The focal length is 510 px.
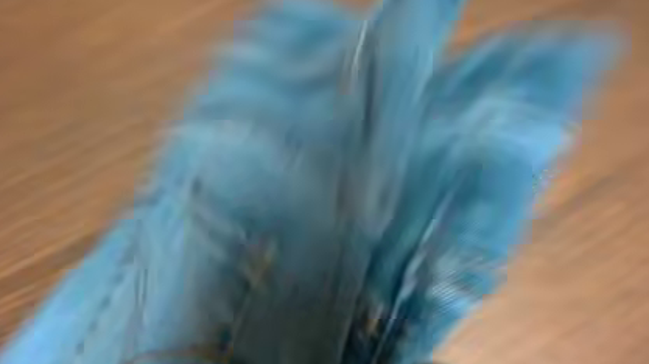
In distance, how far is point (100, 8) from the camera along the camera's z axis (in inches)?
11.55

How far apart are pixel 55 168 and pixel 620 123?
31.6 cm

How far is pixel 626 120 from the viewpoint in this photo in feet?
0.926

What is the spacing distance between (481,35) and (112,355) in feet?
0.882

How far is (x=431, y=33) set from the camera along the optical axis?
29.0cm

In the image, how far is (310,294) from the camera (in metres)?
0.270

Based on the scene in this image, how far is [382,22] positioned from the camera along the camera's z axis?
11.44 inches

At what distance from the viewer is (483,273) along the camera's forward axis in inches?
10.62

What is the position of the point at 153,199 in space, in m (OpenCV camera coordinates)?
(-0.093, 0.010, 0.277)

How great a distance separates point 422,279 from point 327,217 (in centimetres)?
6.1

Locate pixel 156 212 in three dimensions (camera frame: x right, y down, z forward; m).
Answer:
(-0.091, 0.017, 0.276)

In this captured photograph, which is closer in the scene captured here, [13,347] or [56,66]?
[13,347]

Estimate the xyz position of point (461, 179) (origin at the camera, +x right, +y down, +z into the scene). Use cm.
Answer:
(7.5, -0.1, 27.8)

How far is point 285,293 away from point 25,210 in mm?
149

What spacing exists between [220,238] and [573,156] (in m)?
0.201

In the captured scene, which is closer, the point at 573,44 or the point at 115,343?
the point at 115,343

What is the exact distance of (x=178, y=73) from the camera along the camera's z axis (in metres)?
0.287

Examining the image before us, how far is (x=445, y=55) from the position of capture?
288 millimetres

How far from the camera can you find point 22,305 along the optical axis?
269 millimetres

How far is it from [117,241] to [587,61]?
0.282m
